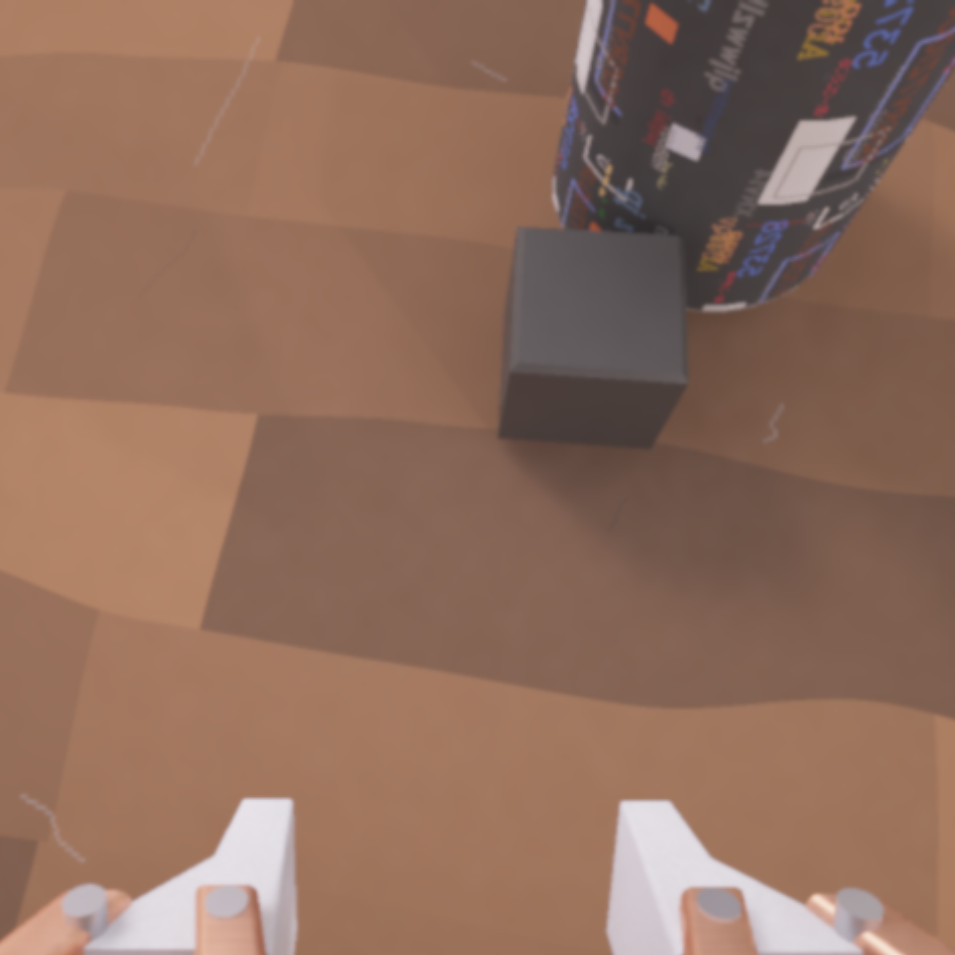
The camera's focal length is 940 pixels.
Input: Could you tell me the side and height adjustment to line the gripper up with the cube? (in centimeters)
Output: Right by 2.9 centimetres, up by 5.7 centimetres
Input: Give the horizontal offset in the image from the fingertips to the surface at column 378, row 35. (in centimeters)
Output: Left by 1.1 centimetres
Input: To grab the surface at column 231, row 493, do I steer left or right?
Output: Left
Input: For a straight-on approach to the surface at column 634, row 396, what lateral and vertical repositioning does the gripper need first? (in centimeters)
Output: Right by 3.8 centimetres, up by 4.6 centimetres
